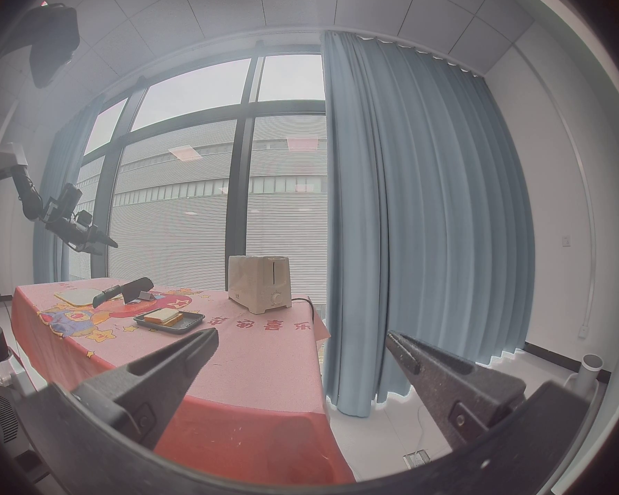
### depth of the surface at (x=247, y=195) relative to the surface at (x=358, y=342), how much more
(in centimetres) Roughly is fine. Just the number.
27

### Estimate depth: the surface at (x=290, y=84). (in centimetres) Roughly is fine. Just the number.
112

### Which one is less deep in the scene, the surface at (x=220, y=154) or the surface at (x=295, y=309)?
surface at (x=295, y=309)

